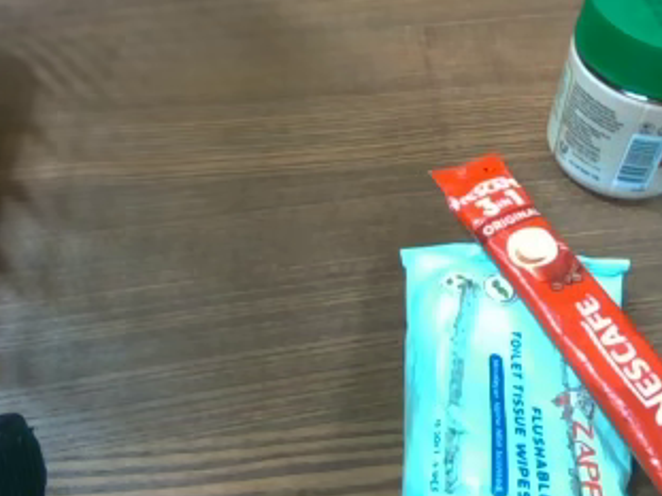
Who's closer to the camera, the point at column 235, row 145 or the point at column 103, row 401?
the point at column 103, row 401
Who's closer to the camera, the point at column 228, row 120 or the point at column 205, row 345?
the point at column 205, row 345
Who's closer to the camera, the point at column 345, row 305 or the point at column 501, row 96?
the point at column 345, row 305
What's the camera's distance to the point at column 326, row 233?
around 0.292 metres
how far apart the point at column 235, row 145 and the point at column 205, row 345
around 0.102 metres
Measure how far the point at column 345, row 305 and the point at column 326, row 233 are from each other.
around 0.036 metres
